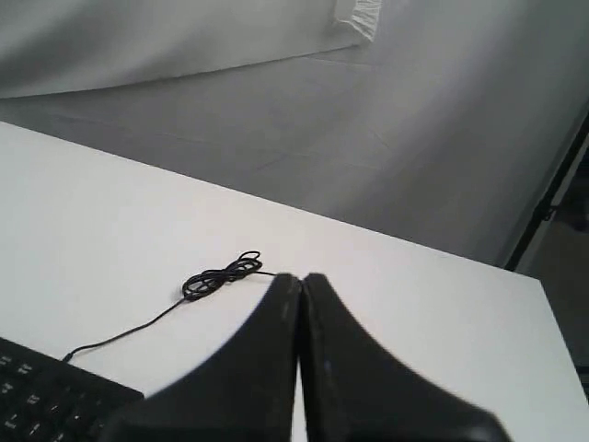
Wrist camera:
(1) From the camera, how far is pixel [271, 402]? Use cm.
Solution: Somewhere near 5.8 centimetres.
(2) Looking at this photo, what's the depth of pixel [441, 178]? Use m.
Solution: 1.001 metres.
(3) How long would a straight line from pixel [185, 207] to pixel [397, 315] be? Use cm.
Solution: About 31.2 centimetres apart.
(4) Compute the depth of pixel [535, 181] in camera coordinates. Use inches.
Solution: It's about 38.5 inches away.
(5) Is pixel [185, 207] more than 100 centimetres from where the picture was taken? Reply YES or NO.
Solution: NO
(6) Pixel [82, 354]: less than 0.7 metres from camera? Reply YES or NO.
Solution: YES
